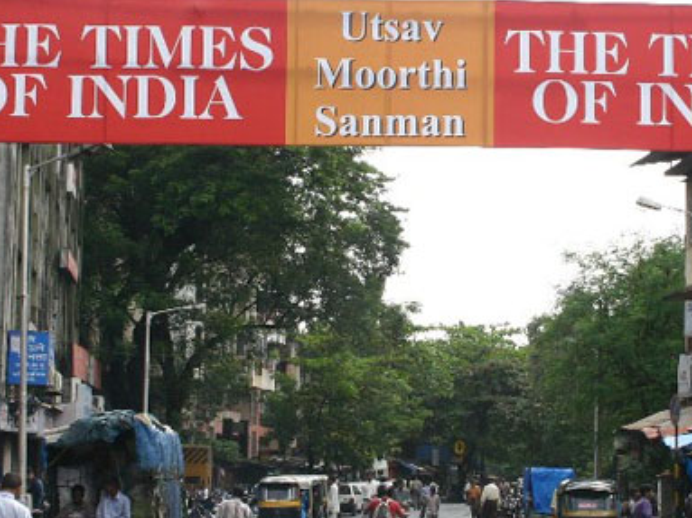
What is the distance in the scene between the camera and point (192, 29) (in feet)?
44.2

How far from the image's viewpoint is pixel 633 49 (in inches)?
535

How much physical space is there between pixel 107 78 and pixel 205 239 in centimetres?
3934

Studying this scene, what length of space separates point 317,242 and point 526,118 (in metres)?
38.6

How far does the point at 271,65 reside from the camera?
1354 cm

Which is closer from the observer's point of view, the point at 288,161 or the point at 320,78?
the point at 320,78

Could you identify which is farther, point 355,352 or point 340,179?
point 355,352

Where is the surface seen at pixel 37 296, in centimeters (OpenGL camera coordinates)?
(-863, -106, -4778)

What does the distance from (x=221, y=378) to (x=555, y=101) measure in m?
57.7

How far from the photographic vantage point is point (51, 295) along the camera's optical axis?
50.3m

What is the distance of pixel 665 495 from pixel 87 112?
115 ft

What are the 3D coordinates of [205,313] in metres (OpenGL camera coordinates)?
(-4.59, -1.77, -55.65)

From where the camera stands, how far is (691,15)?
13631mm

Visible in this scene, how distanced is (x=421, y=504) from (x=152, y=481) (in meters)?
45.3

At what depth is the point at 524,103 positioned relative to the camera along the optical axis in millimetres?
13521

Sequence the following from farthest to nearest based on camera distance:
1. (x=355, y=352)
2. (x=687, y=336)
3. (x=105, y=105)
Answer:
(x=355, y=352) → (x=687, y=336) → (x=105, y=105)

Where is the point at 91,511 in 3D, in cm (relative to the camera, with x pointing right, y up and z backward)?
(-399, -397, -2673)

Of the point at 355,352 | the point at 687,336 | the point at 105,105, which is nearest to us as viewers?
the point at 105,105

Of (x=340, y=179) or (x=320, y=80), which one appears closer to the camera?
(x=320, y=80)

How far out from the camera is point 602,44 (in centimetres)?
1359

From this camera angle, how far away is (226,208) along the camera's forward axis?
49.9 metres

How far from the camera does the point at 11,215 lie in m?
42.3

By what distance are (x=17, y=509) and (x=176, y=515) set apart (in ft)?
48.7
